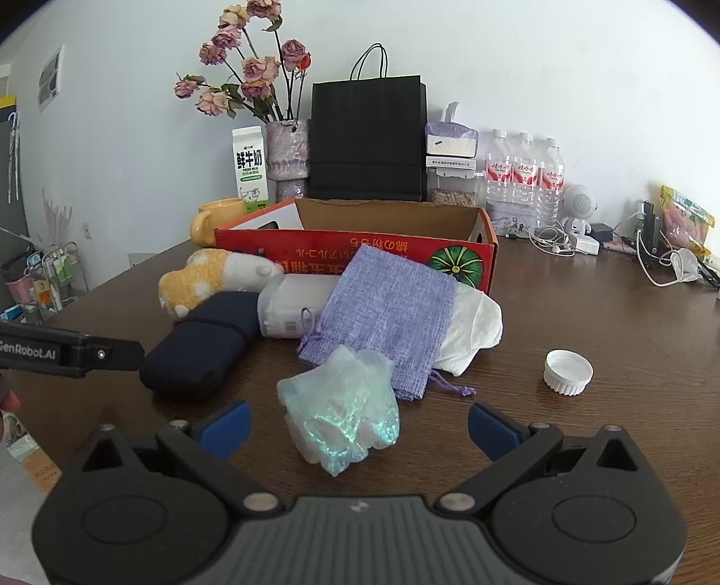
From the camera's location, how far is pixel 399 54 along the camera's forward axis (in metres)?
0.597

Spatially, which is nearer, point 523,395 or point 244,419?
point 244,419

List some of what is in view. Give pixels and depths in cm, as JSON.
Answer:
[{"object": "red cardboard box", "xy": [330, 244], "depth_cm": 34.0}, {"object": "white plastic container", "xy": [293, 306], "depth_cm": 26.7}, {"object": "purple fabric bag", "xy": [387, 311], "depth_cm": 26.3}, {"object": "dark navy pouch", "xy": [198, 342], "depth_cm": 23.8}, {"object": "white bottle cap", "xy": [568, 372], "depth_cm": 21.5}]

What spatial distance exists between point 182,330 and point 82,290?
1903 mm

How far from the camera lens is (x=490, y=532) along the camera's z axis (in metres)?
0.046

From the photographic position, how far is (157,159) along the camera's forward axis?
3.021 feet

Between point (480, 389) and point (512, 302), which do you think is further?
point (512, 302)

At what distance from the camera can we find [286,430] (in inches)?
7.76

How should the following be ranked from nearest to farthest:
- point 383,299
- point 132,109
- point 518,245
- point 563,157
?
point 383,299, point 518,245, point 563,157, point 132,109

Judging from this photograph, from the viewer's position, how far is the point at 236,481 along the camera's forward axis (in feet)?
0.197

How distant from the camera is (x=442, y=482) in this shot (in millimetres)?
162

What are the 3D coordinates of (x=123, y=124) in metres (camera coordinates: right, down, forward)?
(-0.930, -0.772, 0.879)

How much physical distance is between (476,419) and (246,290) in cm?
26.8

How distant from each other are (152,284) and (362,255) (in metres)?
0.332

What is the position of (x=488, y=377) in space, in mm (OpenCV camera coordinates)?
(96, 42, 239)

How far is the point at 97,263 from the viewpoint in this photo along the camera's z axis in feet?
4.200

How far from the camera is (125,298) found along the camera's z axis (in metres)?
0.381

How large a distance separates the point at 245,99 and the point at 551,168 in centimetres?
74.5
